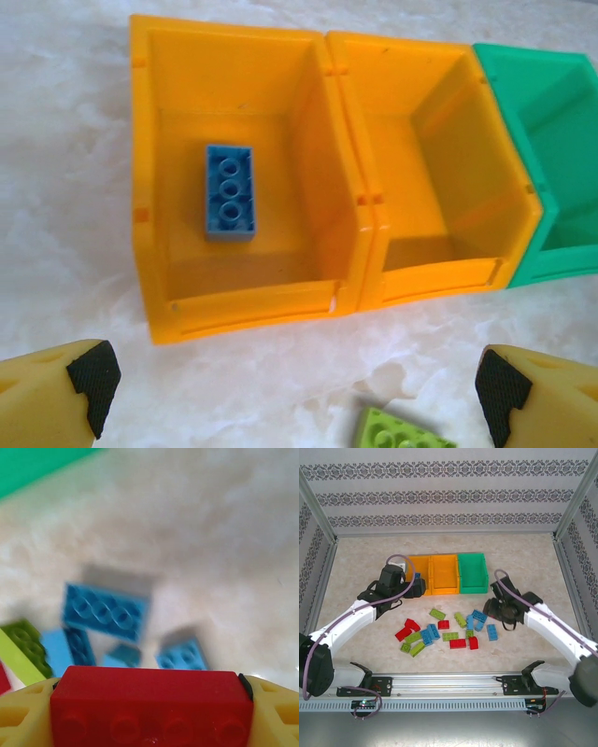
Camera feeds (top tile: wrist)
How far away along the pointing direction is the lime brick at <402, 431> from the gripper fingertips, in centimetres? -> Estimated 8.1 centimetres.
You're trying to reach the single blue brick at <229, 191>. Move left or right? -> Should be left.
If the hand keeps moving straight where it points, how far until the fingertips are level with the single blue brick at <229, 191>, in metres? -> Still 0.167 metres.
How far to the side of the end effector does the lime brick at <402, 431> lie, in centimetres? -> Should be 6.8 centimetres right.
